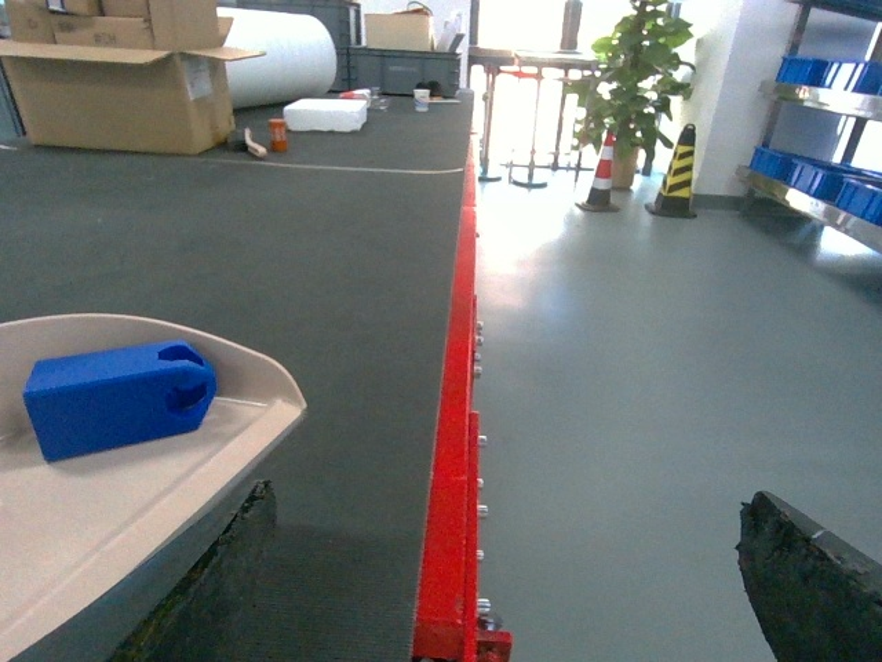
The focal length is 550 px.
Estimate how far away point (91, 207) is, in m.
1.027
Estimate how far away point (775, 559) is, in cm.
8.6
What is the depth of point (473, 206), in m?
1.106
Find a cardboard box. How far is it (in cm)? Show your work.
Pixel: (75, 31)
Opposite edges: (53, 29), (152, 34)
Apparent size = sqrt((152 - 53)^2 + (34 - 29)^2) = 99 px
True size ≈ 24.6 cm
Depth = focal length * true size / apparent size = 550 * 24.6 / 99 = 136.7 cm
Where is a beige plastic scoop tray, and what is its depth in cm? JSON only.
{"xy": [84, 517], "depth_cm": 27.2}
